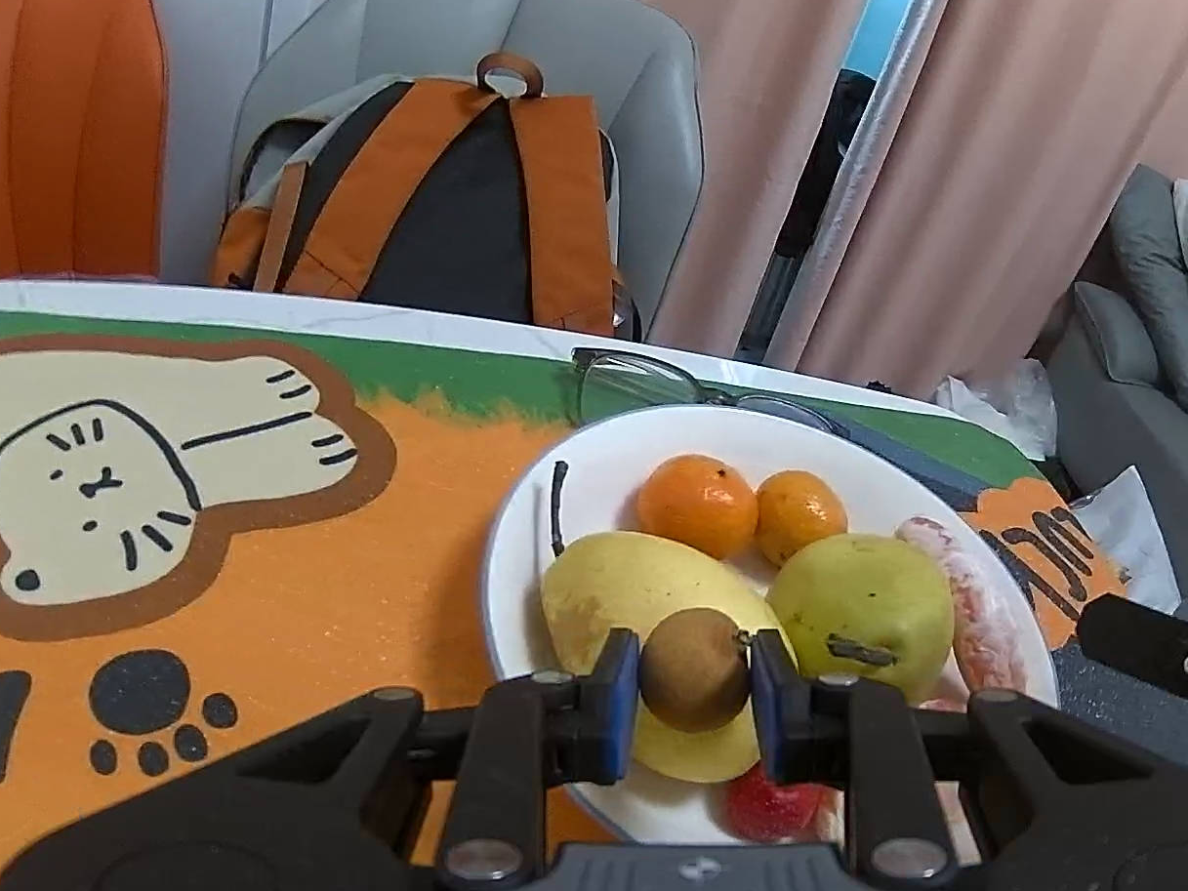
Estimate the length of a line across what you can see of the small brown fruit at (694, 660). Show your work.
Physical size ≈ 2.6 cm
Endpoints: (694, 608), (694, 733)
Apparent size = 733 - 608 = 125 px
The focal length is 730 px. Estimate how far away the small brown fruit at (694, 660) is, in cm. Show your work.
Depth = focal length × physical size / apparent size = 730 × 2.6 / 125 = 15.2 cm
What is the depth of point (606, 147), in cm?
60.1
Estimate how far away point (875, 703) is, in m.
0.10
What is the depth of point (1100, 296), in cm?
172.3
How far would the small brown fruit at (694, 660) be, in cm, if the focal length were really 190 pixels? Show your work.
Depth = focal length × physical size / apparent size = 190 × 2.6 / 125 = 4.0 cm
